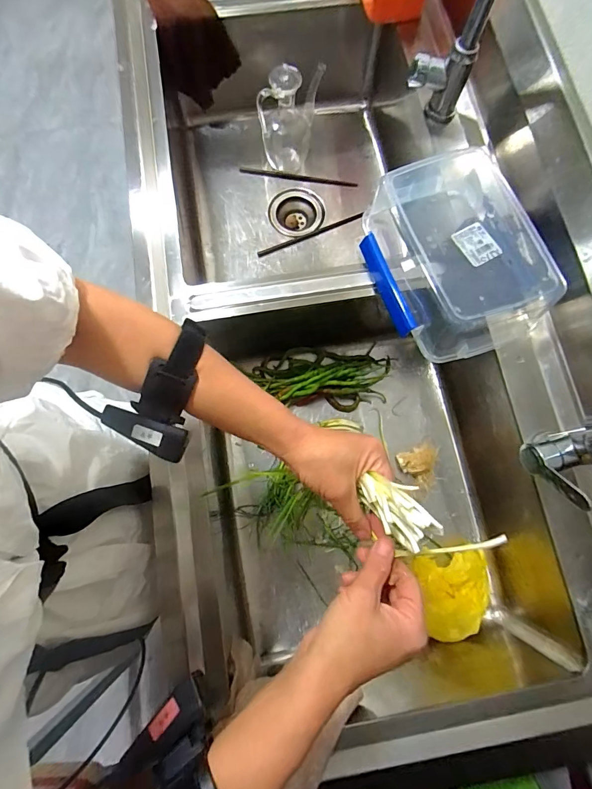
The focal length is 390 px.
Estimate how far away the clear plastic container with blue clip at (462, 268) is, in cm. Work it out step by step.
Edge pixels: (389, 172), (492, 350)
True size ≈ 26.8 cm
Apparent size = √((492 − 389)² + (350 − 172)²) = 206 px
Depth = focal length × true size ÷ apparent size = 390 × 26.8 ÷ 206 = 50.7 cm
